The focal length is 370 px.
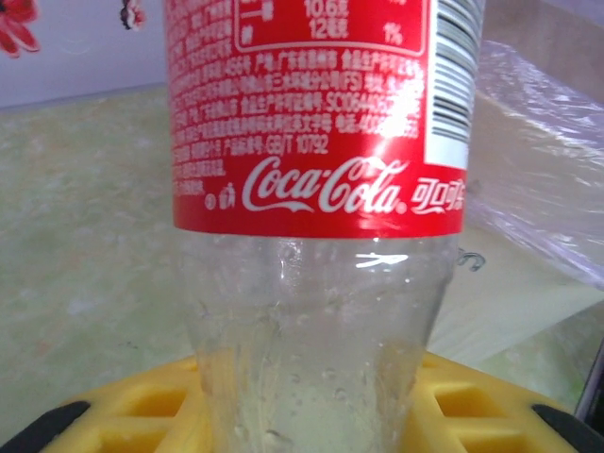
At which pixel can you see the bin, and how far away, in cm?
[547,160], 12.5 cm

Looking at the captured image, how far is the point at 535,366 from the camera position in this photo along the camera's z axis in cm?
42.8

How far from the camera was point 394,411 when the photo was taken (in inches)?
2.45

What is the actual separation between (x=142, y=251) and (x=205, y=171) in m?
0.363

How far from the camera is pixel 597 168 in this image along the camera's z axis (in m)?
0.120

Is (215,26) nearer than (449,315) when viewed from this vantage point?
Yes

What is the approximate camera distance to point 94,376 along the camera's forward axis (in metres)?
0.304

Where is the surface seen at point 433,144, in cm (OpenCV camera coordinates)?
(2.3, -1.4, 6.4)

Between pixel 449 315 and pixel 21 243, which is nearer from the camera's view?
pixel 449 315

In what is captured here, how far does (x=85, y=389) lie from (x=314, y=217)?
32.5cm

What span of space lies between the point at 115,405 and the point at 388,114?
0.067m

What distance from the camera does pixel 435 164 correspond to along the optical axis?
64mm

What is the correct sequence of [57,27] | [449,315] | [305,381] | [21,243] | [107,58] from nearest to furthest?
[305,381] → [449,315] → [21,243] → [57,27] → [107,58]

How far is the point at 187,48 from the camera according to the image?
67mm

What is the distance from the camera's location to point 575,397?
1.354ft

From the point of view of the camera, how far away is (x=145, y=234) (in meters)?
0.408

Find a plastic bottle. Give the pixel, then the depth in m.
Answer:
[316,122], 0.058 m

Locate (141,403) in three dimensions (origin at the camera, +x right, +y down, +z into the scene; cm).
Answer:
(-3.1, 3.4, 7.0)

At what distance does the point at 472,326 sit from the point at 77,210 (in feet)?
1.318
